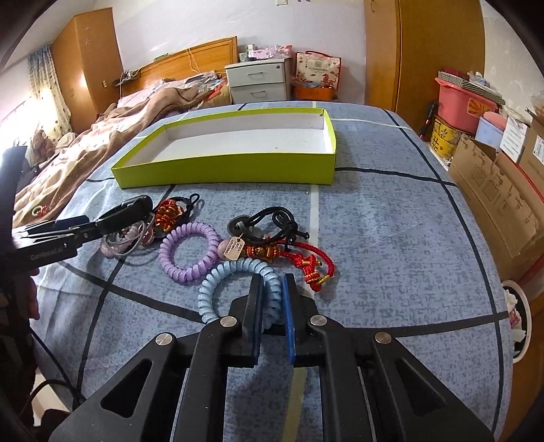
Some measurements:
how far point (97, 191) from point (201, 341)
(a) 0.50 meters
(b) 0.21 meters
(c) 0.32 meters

c

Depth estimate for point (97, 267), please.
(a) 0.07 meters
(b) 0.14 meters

b

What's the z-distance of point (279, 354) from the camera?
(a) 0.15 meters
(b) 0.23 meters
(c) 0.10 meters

c

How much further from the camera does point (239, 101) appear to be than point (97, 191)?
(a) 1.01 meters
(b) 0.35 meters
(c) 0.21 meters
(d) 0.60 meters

a

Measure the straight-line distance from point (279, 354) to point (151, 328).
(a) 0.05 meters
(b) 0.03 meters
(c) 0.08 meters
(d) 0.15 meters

c

